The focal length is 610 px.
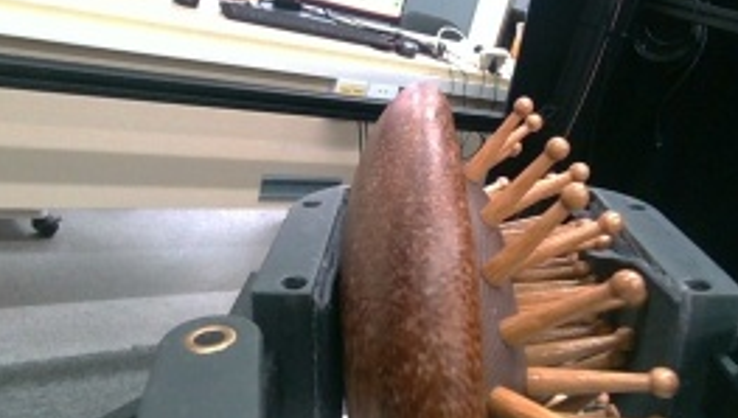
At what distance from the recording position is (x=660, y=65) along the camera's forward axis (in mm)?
1325

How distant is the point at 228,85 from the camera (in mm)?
1001

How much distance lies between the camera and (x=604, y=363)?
3.42 inches

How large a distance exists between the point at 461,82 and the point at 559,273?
1506mm

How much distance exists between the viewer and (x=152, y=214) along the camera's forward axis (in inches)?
78.16

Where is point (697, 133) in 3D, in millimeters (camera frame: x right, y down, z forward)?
(731, -169, 1305)

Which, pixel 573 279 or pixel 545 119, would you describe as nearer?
pixel 573 279

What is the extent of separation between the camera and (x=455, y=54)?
1.672 meters

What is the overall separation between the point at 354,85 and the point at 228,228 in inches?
32.57

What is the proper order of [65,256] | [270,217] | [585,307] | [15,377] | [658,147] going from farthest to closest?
[270,217] → [65,256] → [658,147] → [15,377] → [585,307]

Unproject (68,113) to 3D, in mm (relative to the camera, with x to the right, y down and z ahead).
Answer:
(-582, -186, 1209)

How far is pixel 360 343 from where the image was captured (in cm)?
7.6

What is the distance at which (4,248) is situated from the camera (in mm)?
1642

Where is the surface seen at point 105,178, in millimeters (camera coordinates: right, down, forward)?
(-553, -66, 1309)

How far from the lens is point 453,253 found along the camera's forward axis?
0.074m

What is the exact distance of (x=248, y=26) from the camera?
137.5cm

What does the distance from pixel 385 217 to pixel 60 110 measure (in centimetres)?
128.2

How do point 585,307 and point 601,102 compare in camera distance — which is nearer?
point 585,307

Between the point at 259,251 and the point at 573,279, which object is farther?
the point at 259,251

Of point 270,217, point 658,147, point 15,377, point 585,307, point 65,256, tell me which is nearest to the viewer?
point 585,307

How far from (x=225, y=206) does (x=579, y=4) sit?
921mm

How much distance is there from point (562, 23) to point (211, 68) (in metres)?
0.742
